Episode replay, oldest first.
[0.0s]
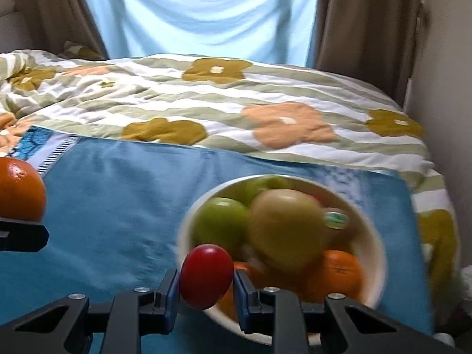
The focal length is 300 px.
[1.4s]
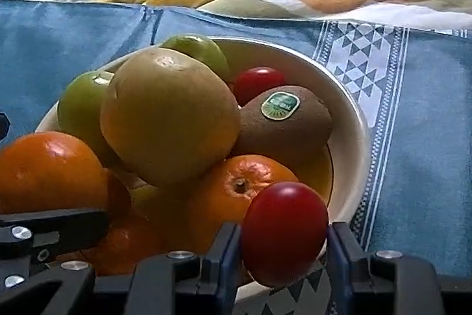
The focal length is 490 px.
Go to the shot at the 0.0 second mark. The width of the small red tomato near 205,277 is 25mm.
